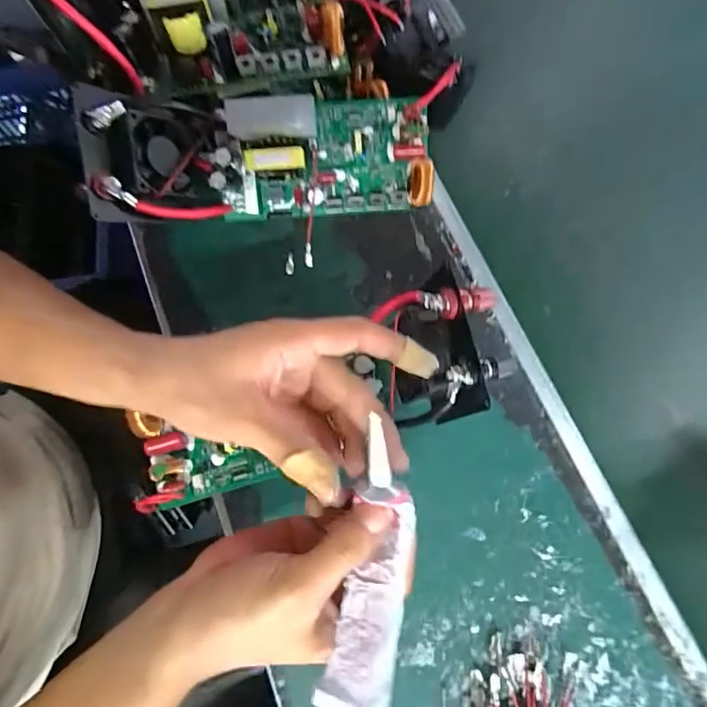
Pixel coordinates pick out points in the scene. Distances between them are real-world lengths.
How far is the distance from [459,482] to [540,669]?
130mm

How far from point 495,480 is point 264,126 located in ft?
1.118

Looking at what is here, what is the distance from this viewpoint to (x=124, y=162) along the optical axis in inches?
14.27

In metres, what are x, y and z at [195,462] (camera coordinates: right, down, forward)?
(-0.123, 0.084, 0.373)

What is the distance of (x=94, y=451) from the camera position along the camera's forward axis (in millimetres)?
474

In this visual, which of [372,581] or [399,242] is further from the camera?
[399,242]

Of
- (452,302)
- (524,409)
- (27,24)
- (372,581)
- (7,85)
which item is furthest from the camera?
(7,85)

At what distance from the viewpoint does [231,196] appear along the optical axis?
42.9 centimetres

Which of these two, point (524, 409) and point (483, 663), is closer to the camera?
point (483, 663)

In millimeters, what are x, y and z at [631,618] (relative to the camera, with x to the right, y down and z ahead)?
(199, 190, 354)

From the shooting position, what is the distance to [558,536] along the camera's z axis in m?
0.370

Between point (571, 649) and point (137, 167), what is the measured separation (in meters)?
0.477

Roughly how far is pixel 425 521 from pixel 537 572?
0.289 feet

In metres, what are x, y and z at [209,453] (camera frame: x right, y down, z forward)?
(-0.113, 0.078, 0.374)

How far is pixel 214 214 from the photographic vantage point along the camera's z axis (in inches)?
16.38

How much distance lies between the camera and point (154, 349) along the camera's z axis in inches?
9.98

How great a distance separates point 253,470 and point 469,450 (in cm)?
17.2

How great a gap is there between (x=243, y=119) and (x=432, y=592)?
1.290 feet

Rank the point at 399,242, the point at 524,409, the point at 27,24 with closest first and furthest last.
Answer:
the point at 524,409
the point at 399,242
the point at 27,24

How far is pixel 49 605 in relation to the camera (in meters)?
0.358

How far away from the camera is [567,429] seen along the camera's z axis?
39.9 cm

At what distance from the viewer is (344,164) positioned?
0.428m

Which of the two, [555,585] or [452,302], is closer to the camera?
[452,302]
